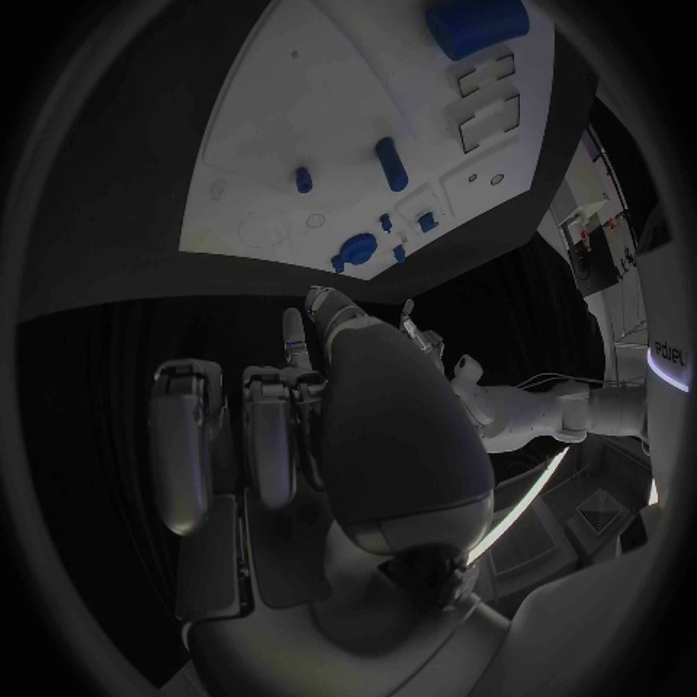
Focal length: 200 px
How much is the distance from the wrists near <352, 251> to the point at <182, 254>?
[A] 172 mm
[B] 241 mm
[B] 241 mm
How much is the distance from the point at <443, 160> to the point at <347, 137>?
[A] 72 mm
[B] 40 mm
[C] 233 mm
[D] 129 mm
[D] 129 mm
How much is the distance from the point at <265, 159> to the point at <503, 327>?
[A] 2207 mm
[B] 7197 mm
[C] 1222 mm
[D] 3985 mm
[C] 1222 mm
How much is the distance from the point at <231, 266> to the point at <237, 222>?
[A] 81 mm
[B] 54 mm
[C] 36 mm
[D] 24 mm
[A] 81 mm
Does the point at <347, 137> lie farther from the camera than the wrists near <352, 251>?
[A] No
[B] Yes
[A] No
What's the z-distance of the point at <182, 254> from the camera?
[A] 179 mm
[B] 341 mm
[A] 179 mm
